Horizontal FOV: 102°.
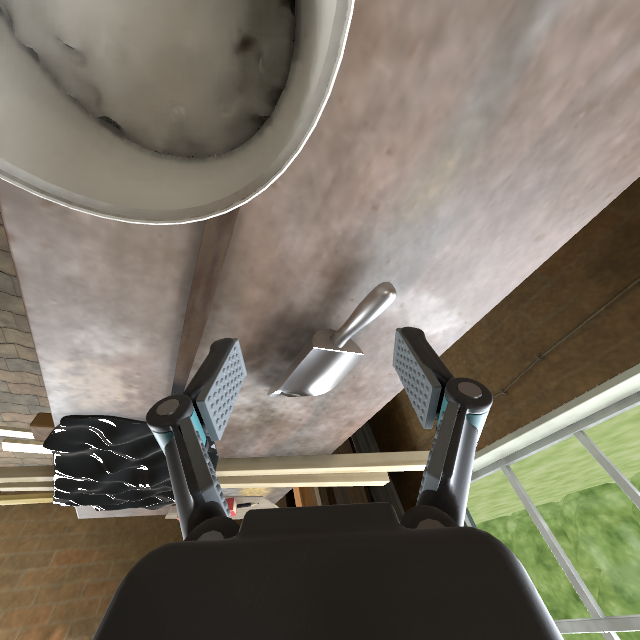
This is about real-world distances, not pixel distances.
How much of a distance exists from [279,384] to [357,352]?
0.097m

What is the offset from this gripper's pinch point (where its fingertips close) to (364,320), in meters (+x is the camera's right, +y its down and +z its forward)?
(0.044, -0.019, 0.111)

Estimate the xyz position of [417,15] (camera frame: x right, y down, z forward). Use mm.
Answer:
(54, -169, 142)

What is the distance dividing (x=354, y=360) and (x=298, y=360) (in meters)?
0.072

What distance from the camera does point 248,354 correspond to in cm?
30.4

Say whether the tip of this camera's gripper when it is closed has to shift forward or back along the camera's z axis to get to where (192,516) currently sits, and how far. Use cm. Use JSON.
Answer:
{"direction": "back", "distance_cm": 6.8}

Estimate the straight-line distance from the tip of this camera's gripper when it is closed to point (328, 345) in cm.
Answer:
13.4

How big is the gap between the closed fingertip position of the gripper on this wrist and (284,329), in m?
0.156

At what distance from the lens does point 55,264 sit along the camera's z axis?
20.3 centimetres

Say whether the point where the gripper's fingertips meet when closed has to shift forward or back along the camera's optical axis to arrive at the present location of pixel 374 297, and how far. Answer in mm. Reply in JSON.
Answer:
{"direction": "forward", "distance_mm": 97}

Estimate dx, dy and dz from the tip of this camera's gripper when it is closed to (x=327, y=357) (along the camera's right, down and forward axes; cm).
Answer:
(1.0, 2.7, 18.5)

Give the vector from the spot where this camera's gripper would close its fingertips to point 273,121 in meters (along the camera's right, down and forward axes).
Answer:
(-0.024, -0.126, 0.002)

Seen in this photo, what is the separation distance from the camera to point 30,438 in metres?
1.663

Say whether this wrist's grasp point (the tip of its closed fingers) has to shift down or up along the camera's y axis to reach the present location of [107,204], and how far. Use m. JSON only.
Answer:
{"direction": "up", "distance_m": 0.068}

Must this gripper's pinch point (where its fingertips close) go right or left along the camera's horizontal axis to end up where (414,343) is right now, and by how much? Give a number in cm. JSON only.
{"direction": "right", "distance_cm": 4.5}

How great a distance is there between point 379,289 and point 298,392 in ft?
0.674

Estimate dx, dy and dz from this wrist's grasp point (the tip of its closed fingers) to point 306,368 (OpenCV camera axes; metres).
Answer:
(-0.017, 0.043, 0.197)

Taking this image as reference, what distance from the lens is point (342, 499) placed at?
4.152 ft

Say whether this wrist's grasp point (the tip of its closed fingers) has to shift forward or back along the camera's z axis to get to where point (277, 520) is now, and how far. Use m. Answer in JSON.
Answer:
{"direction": "back", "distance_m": 0.082}

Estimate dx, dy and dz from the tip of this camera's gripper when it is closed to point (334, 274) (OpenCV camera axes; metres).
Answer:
(0.015, -0.064, 0.112)
